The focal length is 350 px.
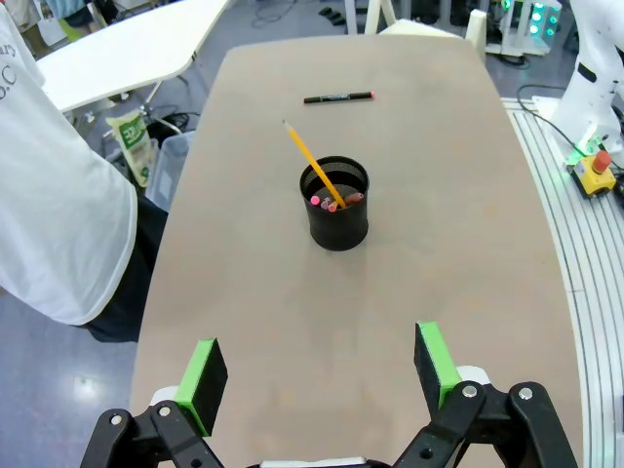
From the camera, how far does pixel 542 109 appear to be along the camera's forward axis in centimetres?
73.9

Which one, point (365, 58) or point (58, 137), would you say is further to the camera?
point (365, 58)

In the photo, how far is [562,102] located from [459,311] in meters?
0.635

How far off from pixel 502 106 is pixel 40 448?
233.6 cm

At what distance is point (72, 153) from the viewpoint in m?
0.510

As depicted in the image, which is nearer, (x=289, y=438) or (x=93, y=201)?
(x=289, y=438)

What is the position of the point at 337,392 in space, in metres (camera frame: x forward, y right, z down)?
(0.393, 0.028, 0.178)

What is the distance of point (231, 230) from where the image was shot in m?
0.520

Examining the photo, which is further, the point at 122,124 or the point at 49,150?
the point at 122,124

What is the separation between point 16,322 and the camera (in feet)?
5.196

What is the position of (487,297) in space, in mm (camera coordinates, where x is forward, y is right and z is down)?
(422, 227, 73)

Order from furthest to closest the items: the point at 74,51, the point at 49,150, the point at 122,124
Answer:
the point at 122,124
the point at 74,51
the point at 49,150

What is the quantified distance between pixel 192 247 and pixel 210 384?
16.51 inches

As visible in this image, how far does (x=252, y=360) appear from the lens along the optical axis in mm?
423

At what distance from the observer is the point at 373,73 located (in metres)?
0.665

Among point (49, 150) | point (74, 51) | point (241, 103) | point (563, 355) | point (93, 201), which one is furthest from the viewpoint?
point (74, 51)

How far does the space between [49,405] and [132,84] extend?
1.648 metres

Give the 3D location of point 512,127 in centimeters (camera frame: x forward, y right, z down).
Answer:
(55.7, 36.4, -21.1)

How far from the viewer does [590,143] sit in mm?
634

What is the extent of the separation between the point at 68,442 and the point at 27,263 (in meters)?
1.419

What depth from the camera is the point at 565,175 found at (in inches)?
25.54

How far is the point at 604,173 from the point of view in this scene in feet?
1.864

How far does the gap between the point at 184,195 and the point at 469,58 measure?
2.185 ft
